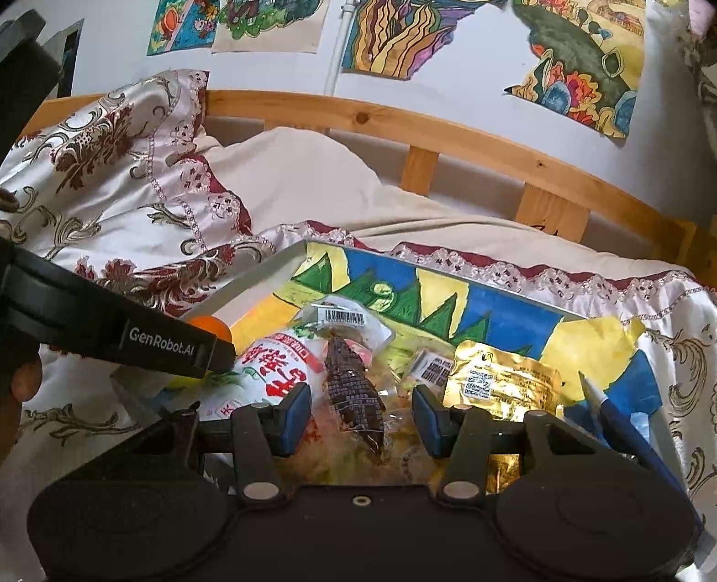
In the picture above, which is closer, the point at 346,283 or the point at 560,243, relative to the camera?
the point at 346,283

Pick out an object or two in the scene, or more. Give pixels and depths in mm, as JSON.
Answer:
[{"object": "snack packet", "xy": [353, 392], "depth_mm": 143}]

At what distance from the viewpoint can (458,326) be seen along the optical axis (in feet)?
0.971

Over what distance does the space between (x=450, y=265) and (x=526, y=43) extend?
43.7 cm

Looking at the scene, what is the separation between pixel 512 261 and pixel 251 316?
300 mm

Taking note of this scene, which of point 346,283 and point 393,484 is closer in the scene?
point 393,484

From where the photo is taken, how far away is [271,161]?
1.498 ft

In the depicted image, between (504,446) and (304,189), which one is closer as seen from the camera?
(504,446)

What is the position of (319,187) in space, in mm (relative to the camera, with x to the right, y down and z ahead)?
(-54, -143, 453)

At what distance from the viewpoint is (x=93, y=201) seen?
1.082ft

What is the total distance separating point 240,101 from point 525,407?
2.093 feet

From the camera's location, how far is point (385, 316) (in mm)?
299

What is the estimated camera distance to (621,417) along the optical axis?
15.0 centimetres

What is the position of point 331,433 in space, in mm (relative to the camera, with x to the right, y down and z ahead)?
(-13, 69, 155)

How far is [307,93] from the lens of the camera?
0.554 meters

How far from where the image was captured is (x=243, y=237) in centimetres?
40.9

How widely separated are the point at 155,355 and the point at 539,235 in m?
0.462

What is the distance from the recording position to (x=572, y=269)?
1.211 feet
